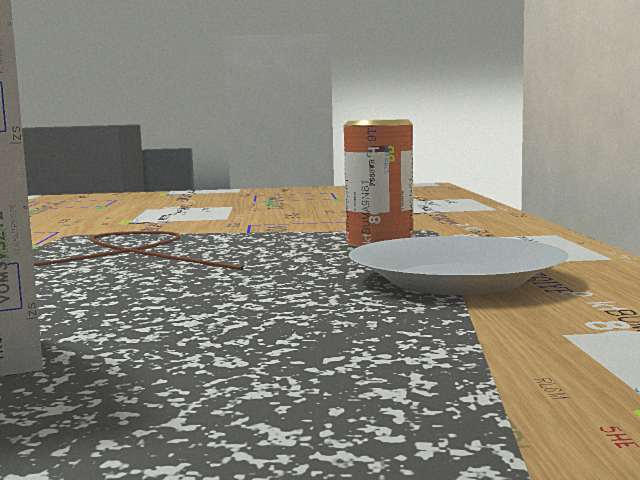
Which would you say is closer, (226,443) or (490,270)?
(226,443)

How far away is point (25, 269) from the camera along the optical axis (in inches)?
15.70

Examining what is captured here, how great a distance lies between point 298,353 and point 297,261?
0.270 metres

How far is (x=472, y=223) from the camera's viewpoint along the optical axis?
2.955 ft

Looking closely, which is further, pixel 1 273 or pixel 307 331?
pixel 307 331

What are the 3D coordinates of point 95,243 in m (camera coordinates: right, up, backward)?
(-0.237, -0.004, -0.821)

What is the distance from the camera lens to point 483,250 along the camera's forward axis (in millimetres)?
652

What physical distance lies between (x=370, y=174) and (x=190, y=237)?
234 mm

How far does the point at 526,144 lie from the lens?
1403 mm

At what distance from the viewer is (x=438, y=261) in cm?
64.7

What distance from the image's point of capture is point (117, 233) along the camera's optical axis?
878mm

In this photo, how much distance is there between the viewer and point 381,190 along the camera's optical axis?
0.723 meters

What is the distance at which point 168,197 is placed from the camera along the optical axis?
4.210 feet

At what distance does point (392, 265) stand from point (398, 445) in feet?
1.068

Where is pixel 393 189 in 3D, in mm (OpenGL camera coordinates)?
(68, 47, -725)

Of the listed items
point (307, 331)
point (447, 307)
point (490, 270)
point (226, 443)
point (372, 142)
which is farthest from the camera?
point (372, 142)

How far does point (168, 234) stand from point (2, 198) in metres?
0.481
